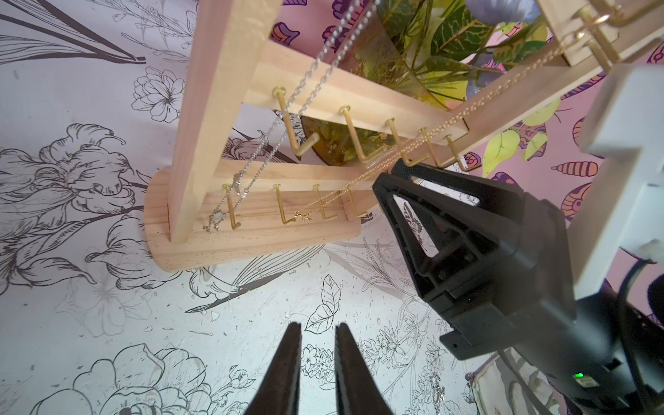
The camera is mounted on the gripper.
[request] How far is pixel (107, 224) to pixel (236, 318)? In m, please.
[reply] Best guess: 0.129m.
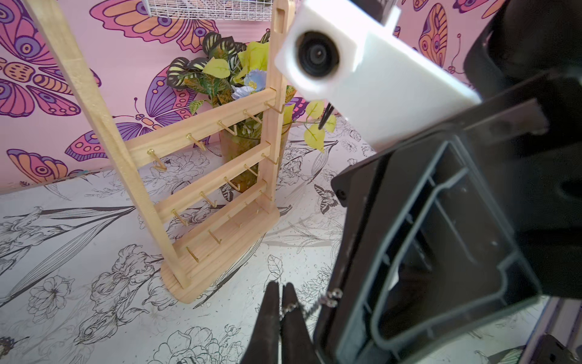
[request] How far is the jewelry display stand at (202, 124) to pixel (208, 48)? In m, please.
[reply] Best guess: 0.297m.
